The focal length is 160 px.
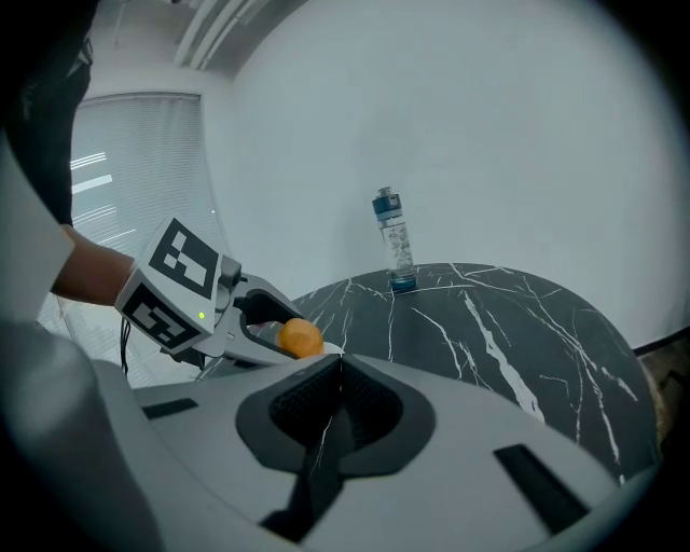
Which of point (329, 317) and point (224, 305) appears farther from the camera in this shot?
point (329, 317)

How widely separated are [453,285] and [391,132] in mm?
582

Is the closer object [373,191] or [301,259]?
[373,191]

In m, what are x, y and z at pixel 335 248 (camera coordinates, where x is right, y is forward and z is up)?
(-0.043, 0.735, 0.114)

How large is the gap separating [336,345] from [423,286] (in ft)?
0.882

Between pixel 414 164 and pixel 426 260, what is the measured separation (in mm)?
360

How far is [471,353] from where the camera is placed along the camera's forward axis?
17.4cm

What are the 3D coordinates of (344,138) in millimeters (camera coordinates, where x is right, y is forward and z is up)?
(-3, 567, 562)

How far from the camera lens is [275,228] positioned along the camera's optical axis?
80.9 cm

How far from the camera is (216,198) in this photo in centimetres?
88.4

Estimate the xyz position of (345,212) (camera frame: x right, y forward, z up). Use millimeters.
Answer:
(1, 669, 257)

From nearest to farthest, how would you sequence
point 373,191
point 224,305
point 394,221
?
point 224,305
point 394,221
point 373,191

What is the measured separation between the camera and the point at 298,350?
0.180 m

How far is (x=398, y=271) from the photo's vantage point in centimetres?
41.7

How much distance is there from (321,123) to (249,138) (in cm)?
48.0

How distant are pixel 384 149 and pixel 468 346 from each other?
2.192 feet

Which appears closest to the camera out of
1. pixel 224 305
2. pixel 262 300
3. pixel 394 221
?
pixel 224 305

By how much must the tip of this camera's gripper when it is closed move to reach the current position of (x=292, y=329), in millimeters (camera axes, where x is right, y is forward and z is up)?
(-58, 86, -17)

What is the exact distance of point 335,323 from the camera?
35.3cm

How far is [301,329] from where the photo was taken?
19.4 centimetres

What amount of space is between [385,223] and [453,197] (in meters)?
0.323

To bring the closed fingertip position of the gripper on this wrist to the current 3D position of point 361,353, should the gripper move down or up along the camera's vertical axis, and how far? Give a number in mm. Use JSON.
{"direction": "down", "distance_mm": 74}

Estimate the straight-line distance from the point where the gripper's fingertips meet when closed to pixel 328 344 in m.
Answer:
0.196

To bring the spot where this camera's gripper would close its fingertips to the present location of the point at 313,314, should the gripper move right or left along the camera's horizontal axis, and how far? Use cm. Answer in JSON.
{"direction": "left", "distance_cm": 8.0}

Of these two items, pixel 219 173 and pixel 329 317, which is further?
pixel 219 173

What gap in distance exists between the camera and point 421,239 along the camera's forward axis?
0.577 metres

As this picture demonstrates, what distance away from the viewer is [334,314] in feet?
1.313
